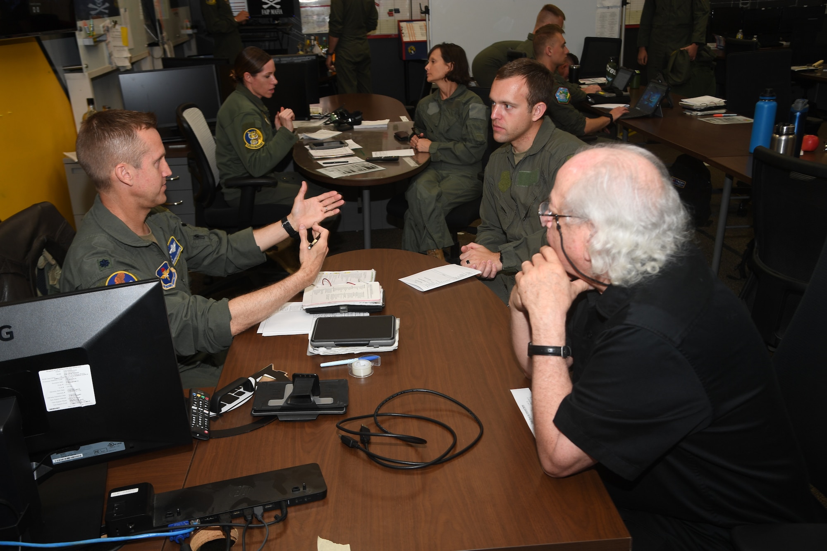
What is the direct line distance between the tablet device at (354,332) and pixel (589,414) (meters)? Tell me briefly.
Approximately 0.64 m.

The tablet device at (354,332) — depth (meters)? Answer in a sentence.
It's about 1.97 m away.

Roughly how much farther back than pixel (6,427) is the computer monitor at (171,93) (meters)? Answer in a sentence.
The computer monitor at (171,93) sits 2.57 m further back.

Find the depth of the ballpoint pen at (348,361). Give it in meters. Tell me briefly.
Looks like 1.92 m.

If I'm looking through this camera, how far away is the plastic water bottle at (763,120) (meters)? Tell me briefly.
Depth: 3.08 m.

I need the actual distance from the computer monitor at (171,93) to the ballpoint pen at (348,361), not the on-screen one. Give it in meters. Tell me briefly.
Roughly 2.52 m.

From where this photo was taken, how far away is the power cord at (403,437) (meters)? Tell me briefly.
1.68 m or so.

At what distance from the camera does pixel (589,414) appear (meters)? Answer in a sentence.
Its depth is about 1.55 m.

